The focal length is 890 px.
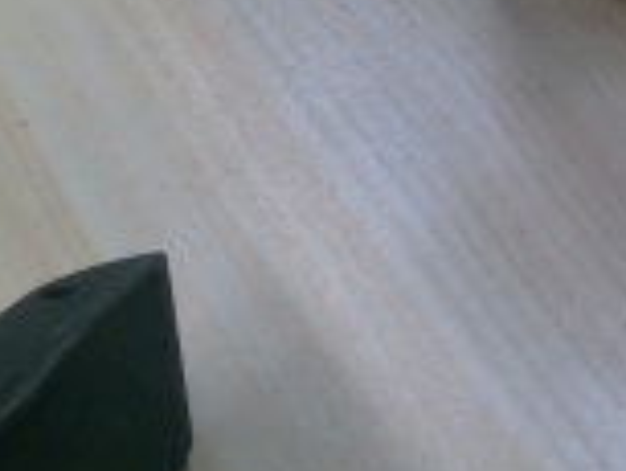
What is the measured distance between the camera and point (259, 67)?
0.173 meters

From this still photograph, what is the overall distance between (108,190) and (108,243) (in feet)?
0.033

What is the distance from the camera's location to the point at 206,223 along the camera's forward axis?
0.162 meters

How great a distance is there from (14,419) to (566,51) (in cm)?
11.6

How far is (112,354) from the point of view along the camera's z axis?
9.6 centimetres

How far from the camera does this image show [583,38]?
16.0 centimetres

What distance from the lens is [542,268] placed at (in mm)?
144

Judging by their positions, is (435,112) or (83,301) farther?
(435,112)

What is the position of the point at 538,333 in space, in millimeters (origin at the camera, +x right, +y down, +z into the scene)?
(36, 16, 140)

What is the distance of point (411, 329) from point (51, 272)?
6.3 centimetres

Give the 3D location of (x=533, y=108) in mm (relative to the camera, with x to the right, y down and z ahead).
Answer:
(40, -23, 157)

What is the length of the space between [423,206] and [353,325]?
0.078ft

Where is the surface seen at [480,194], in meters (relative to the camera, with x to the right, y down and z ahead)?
(0.029, -0.007, 0.152)

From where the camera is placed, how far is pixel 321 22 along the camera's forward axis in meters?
0.175

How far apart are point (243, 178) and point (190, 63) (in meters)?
0.028

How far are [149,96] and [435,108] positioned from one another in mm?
53

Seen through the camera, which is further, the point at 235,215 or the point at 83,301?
the point at 235,215

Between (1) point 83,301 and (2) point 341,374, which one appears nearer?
(1) point 83,301

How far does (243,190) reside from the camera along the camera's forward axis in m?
0.163

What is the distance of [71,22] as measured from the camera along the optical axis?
18.6 centimetres

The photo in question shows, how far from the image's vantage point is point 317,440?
0.465ft
